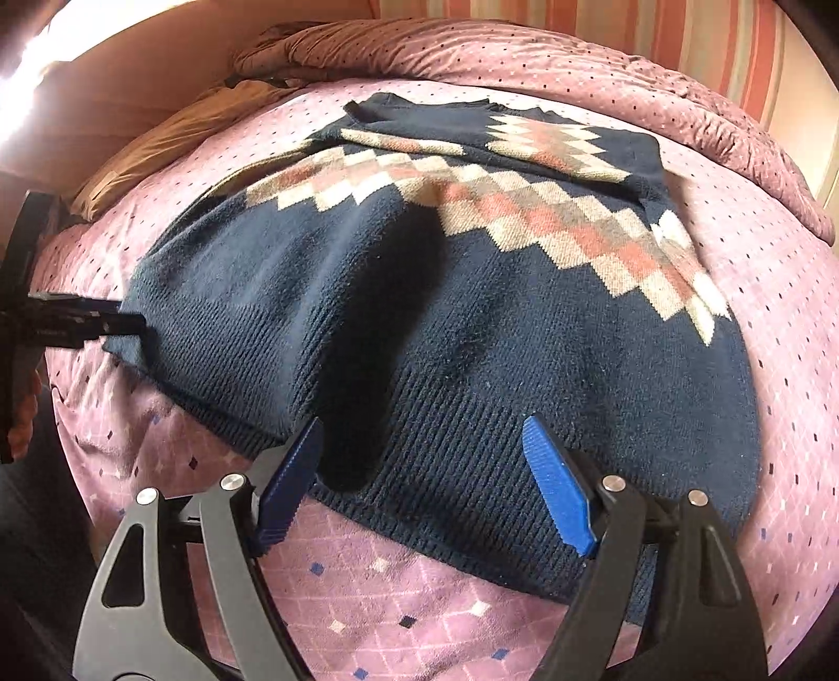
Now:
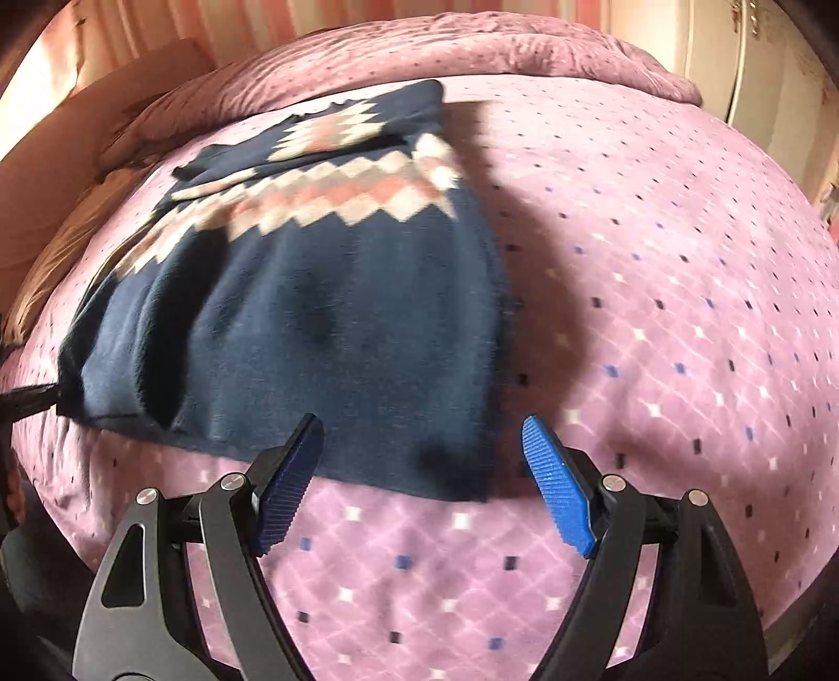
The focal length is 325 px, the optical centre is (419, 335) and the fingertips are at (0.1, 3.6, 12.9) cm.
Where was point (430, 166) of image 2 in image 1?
[685, 261]
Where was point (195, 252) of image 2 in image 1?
[402, 227]
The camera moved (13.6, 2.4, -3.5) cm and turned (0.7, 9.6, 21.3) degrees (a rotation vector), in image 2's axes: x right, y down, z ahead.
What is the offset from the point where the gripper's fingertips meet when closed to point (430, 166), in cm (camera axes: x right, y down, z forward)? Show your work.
In image 1: (685, 261)
Lens distortion: too large to triangulate
Depth by eye ≈ 27.1 cm
Right of the camera ≈ 1.0 cm
Down from the camera ≈ -15.6 cm
From the fingertips = (right, down, depth) - fingertips = (1.0, -15.6, 27.1) - (0.1, 3.6, 12.9) = (0.9, -19.2, 14.2) cm
Would closing now pinch that exact spot? no
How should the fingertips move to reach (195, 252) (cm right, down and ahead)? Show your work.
In image 1: (402, 227)
Lens distortion: too large to triangulate
Depth by eye ≈ 23.8 cm
Right of the camera ≈ -20.5 cm
Down from the camera ≈ -7.6 cm
From the fingertips = (right, down, depth) - fingertips = (-20.5, -7.6, 23.8) - (0.1, 3.6, 12.9) = (-20.6, -11.2, 10.9) cm
Would closing now pinch that exact spot? no
